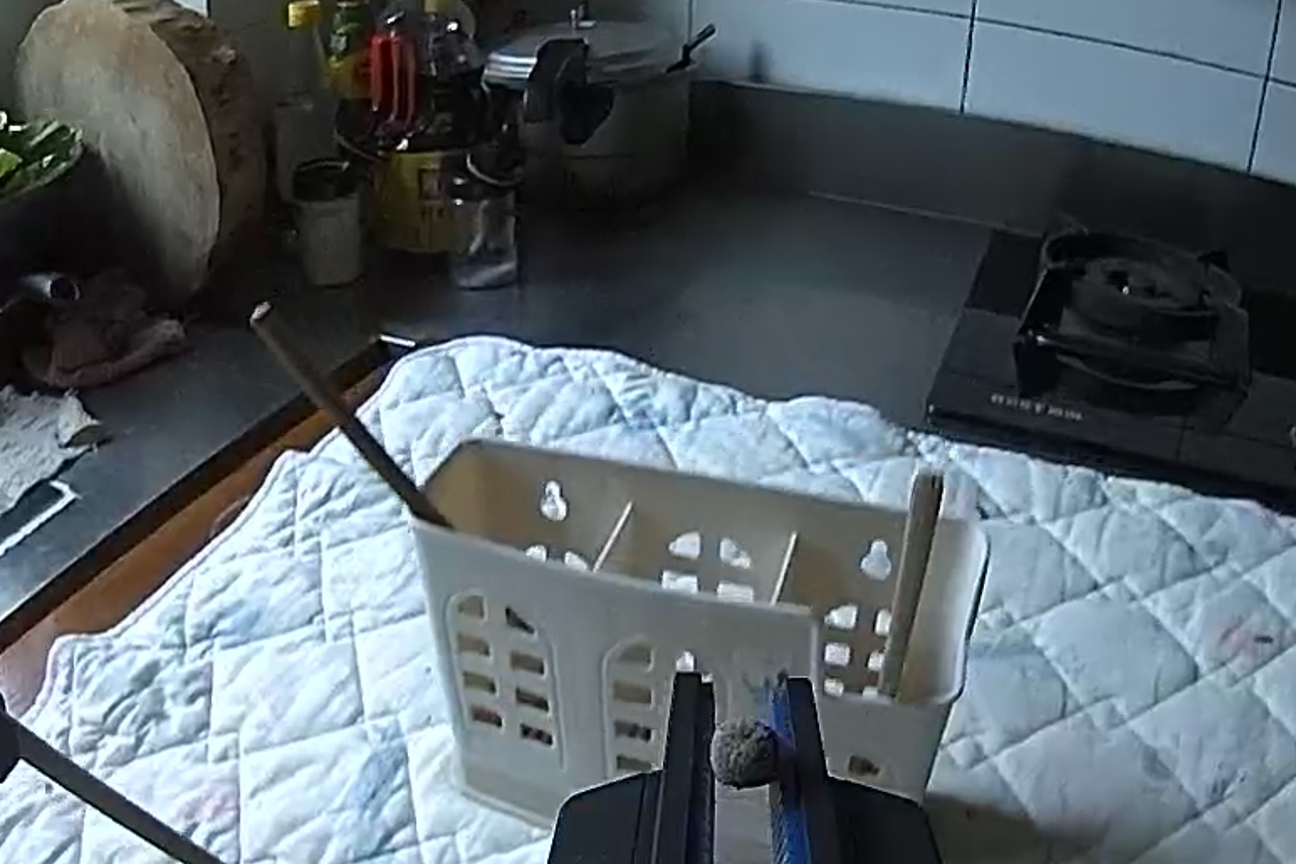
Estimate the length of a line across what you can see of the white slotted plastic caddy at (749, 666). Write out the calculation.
Actual size ≈ 18.4 cm
Opposite edges: (432, 617), (954, 699)
Size in pixels = sqrt((954 - 432)^2 + (699 - 617)^2) = 528 px
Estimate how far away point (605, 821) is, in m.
0.094
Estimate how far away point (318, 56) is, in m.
0.922
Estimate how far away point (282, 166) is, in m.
0.889
